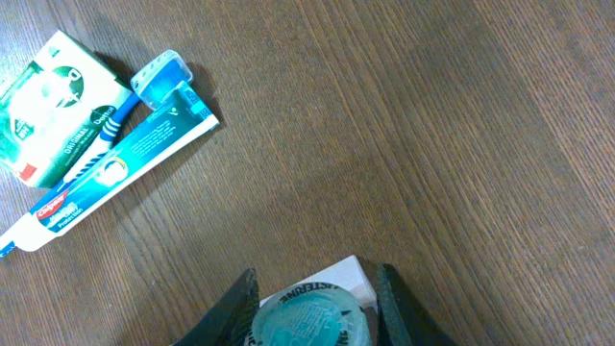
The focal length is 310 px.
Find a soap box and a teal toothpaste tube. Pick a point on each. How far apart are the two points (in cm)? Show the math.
Soap box: pixel (67, 94), depth: about 18.9 cm
Teal toothpaste tube: pixel (183, 119), depth: about 20.1 cm
Difference in the image plane: about 6.8 cm
Depth difference = 20.1 - 18.9 = 1.2 cm
Total distance = sqrt(difference in the image plane^2 + depth difference^2) = sqrt(6.8^2 + 1.2^2) = 6.9 cm
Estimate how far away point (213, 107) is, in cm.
21.2
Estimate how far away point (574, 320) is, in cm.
17.8
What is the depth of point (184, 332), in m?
0.196
